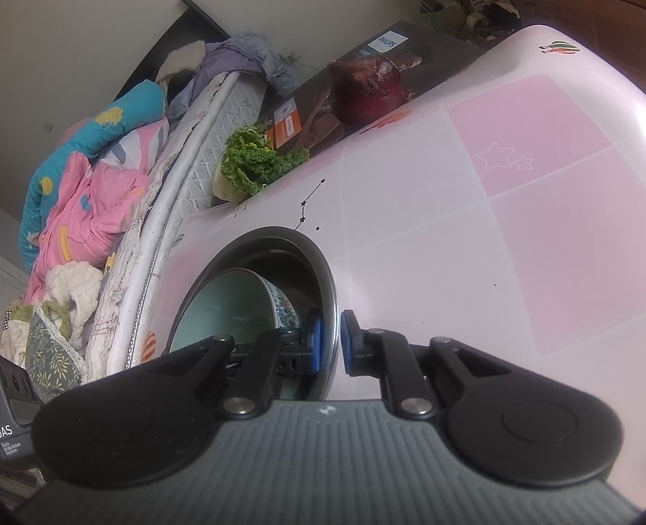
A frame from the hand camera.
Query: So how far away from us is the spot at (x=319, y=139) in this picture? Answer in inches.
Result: about 17.1in
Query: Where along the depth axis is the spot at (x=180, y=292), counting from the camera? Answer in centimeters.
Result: about 35.3cm
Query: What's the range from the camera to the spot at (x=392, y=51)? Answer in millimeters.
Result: about 451mm
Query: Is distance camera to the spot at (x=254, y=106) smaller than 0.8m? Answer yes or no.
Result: no
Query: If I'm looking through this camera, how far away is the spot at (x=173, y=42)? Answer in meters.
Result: about 1.175m
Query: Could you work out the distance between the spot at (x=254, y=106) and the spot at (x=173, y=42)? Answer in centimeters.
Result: about 70.1cm
